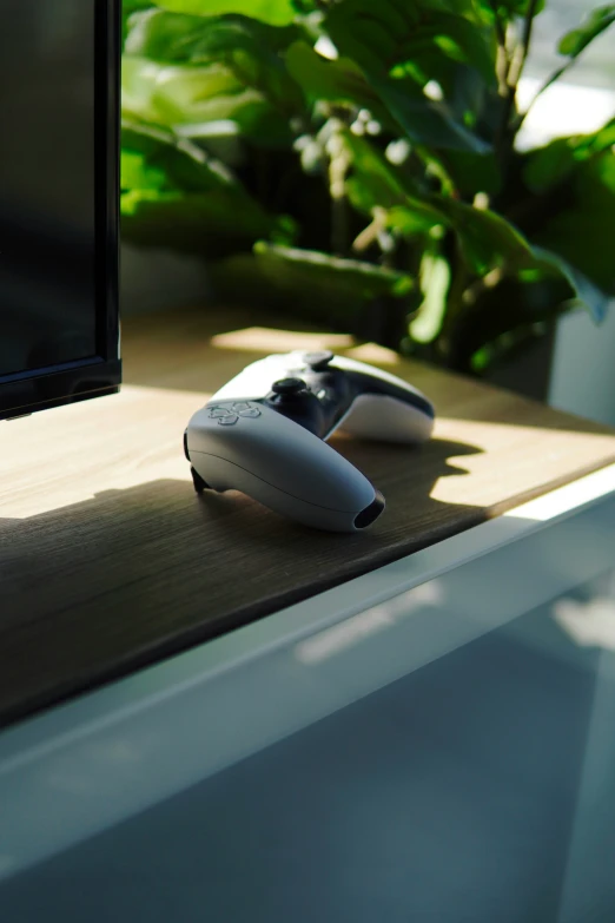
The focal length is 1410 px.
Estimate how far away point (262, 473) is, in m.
0.72
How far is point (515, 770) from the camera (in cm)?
79.1
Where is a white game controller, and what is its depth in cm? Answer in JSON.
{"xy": [297, 433], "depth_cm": 72.2}
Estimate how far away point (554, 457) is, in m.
0.82
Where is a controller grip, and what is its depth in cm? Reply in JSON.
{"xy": [283, 469], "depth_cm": 71.4}
